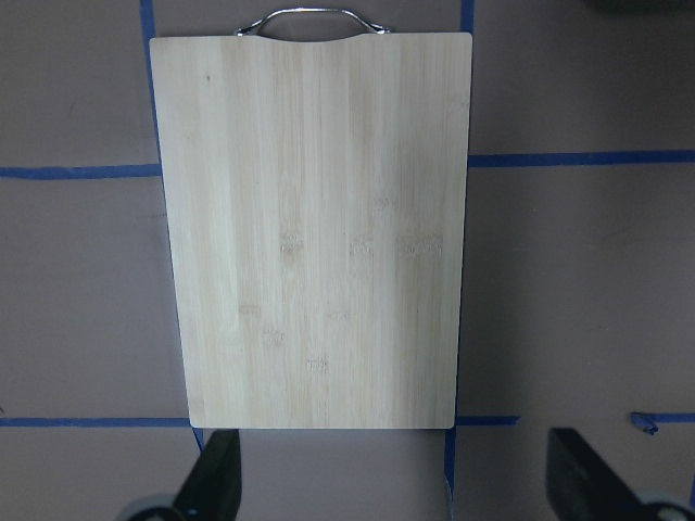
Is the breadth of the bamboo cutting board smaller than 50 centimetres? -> Yes
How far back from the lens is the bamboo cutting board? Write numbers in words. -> Thirty-nine centimetres
